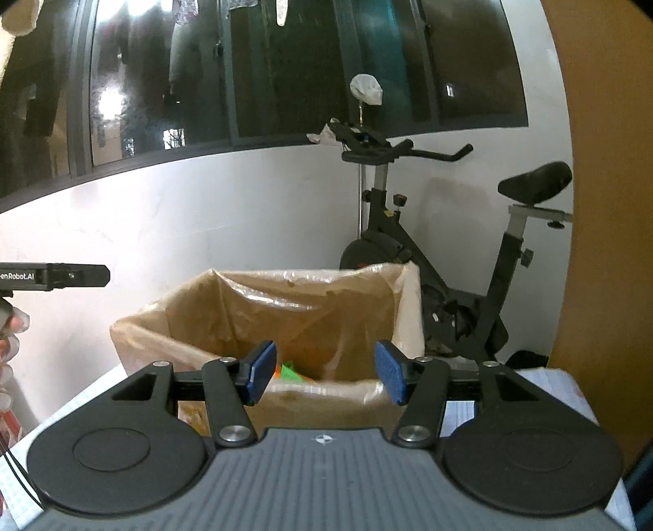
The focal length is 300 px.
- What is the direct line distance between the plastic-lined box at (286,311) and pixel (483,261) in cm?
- 102.1 cm
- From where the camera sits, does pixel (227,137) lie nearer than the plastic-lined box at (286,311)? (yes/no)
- no
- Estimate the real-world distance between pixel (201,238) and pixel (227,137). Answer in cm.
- 50.8 cm
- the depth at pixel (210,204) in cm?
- 121.5 cm
